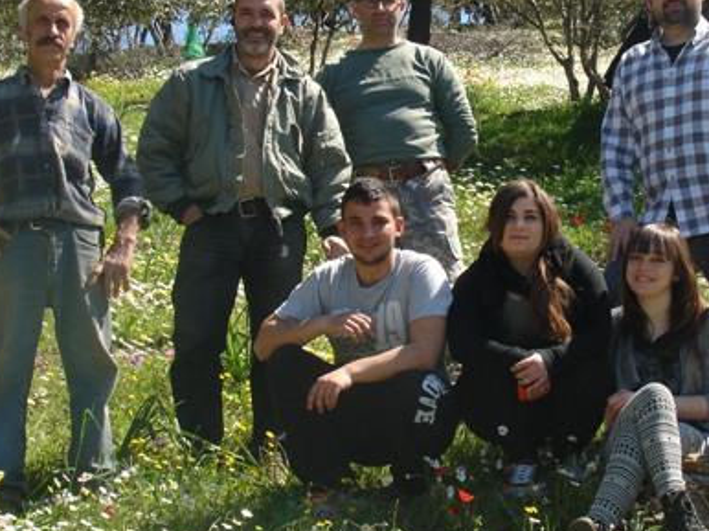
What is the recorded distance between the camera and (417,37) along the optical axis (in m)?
21.1

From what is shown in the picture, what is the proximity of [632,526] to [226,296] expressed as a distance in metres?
2.21

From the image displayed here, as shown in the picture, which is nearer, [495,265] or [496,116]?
[495,265]

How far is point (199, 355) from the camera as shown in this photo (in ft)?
22.0

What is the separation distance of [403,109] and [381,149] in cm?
23

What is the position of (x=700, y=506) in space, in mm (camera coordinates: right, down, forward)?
(1350, 938, 5600)

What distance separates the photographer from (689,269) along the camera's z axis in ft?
19.4

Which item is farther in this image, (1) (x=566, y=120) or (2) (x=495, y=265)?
(1) (x=566, y=120)

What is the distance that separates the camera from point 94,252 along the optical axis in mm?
6393

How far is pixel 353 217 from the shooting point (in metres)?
6.10

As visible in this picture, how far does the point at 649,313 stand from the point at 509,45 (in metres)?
28.8

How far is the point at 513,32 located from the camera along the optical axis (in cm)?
3672

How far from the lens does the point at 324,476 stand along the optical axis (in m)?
6.07

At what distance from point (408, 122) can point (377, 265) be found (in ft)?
3.70

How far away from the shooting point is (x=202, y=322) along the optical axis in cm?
665

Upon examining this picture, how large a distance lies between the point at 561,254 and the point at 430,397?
0.85m

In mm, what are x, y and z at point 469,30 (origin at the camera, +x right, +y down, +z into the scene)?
(3083, -6319, 38351)

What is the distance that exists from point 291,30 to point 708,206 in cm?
2868

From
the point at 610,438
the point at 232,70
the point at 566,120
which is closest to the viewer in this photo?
the point at 610,438

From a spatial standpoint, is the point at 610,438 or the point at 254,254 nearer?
the point at 610,438

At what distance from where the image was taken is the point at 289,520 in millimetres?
5781

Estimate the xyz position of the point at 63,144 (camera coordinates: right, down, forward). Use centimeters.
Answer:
(-125, -52, 620)

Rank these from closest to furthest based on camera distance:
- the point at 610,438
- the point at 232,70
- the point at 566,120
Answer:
the point at 610,438
the point at 232,70
the point at 566,120
